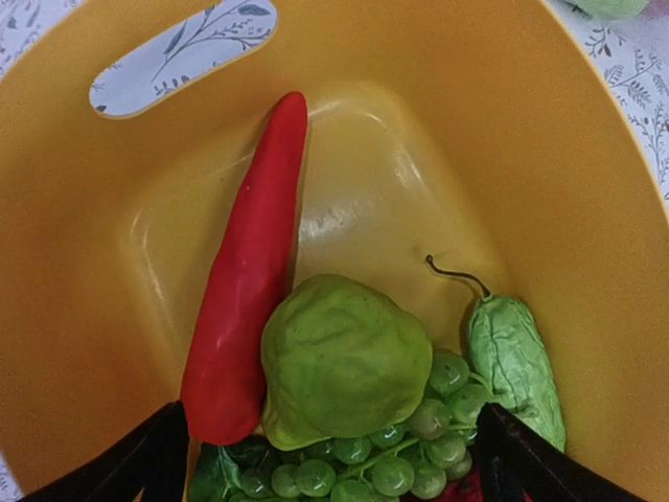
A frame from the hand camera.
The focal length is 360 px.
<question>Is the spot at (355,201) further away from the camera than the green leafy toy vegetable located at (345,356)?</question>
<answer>yep</answer>
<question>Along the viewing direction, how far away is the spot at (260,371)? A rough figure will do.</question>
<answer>15 centimeters</answer>
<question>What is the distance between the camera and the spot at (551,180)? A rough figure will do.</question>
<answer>10 centimeters</answer>
